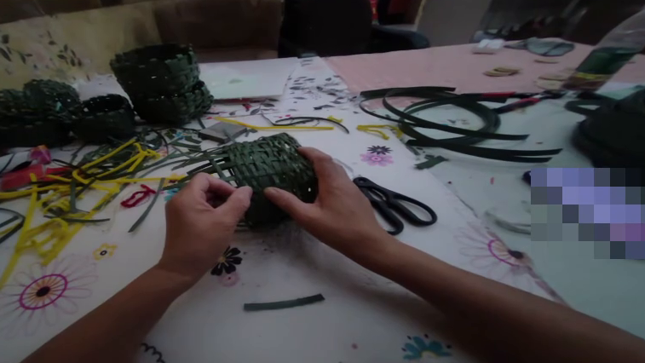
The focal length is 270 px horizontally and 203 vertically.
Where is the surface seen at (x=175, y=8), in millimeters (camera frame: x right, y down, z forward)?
(-809, -1295, 1274)

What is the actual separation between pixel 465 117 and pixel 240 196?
23.77 inches

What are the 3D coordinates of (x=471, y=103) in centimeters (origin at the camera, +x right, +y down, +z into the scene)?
(33.1, -24.3, 72.3)

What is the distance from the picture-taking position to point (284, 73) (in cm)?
88.6

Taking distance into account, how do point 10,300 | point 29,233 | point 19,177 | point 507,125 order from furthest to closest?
point 507,125
point 19,177
point 29,233
point 10,300

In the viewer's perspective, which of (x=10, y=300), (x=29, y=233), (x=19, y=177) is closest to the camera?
(x=10, y=300)

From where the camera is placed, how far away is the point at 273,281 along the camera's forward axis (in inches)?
11.79

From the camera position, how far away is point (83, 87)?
0.828 m

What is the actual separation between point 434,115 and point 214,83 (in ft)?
2.002

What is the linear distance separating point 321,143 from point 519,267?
13.88 inches

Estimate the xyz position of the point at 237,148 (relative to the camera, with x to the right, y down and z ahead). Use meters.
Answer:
(-0.099, -0.052, 0.299)

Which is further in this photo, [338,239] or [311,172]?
[311,172]

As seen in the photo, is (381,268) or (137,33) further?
(137,33)

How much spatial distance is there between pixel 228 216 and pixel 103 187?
339 mm

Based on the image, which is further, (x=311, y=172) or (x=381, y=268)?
(x=311, y=172)

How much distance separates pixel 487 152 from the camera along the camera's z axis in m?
0.562

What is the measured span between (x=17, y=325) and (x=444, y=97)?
939 mm

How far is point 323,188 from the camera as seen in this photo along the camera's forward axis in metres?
0.277

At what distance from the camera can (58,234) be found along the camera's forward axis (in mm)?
303

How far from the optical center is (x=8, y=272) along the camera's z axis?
0.255 m

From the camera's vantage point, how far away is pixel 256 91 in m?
0.727

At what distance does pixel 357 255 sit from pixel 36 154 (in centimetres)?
66.1

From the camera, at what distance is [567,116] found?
69.6cm
